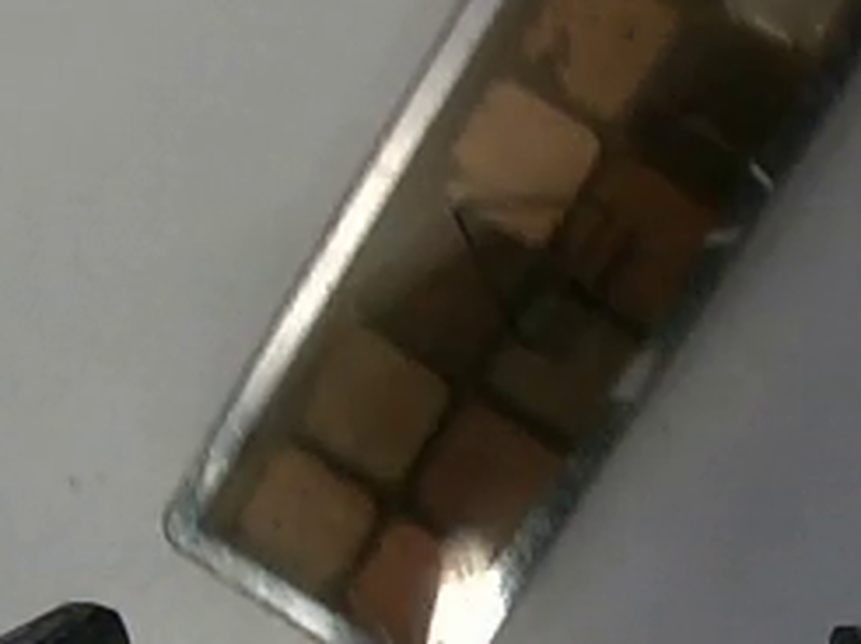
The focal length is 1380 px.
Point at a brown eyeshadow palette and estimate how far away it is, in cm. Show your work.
Position in the image: (673, 5)
Edge pixels: (386, 137), (685, 327)
Apparent size = √((685 − 386)² + (327 − 137)²) = 354 px
Actual size ≈ 5.2 cm
Depth = focal length × actual size ÷ apparent size = 1380 × 5.2 ÷ 354 = 20.3 cm
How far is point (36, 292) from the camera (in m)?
0.21
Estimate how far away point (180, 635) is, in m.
0.22
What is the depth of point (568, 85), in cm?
19.6
